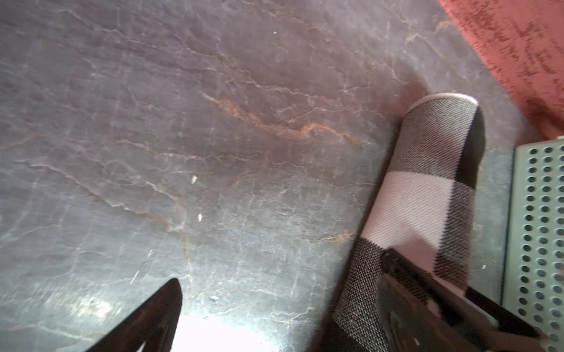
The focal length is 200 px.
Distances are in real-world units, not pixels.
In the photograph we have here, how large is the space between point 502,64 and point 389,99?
279 millimetres

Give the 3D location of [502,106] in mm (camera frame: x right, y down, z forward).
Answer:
(379, -109, 337)

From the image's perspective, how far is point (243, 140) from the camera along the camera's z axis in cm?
17.5

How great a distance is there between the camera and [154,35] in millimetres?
153

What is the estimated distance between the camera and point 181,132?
0.515 feet

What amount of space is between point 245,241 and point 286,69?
0.512ft

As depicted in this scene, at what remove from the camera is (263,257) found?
6.97 inches

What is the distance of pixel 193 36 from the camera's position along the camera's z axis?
0.163m

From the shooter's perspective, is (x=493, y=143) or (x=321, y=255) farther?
(x=493, y=143)

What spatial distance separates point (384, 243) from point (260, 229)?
119mm

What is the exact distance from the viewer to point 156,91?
0.499 ft

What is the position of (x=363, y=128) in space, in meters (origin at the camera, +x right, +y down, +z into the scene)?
(0.095, -0.049, 0.225)

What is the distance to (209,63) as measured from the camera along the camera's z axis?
16.7 cm

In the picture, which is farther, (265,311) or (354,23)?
(354,23)

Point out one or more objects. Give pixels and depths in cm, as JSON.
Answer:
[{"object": "scarf", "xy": [427, 183], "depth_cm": 18.8}]

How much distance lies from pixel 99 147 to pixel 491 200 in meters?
0.500

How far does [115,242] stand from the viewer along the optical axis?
139 mm

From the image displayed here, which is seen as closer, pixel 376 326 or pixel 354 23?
pixel 376 326
